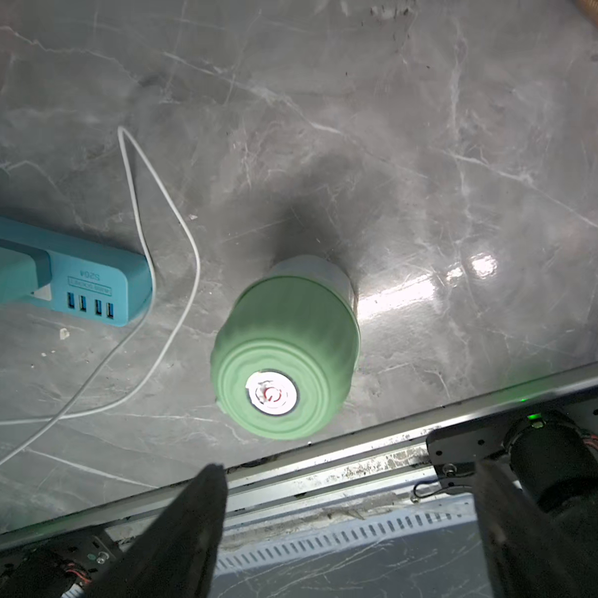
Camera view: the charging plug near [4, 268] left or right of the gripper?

left

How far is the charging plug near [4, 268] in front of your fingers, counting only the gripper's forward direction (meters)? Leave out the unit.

0.143

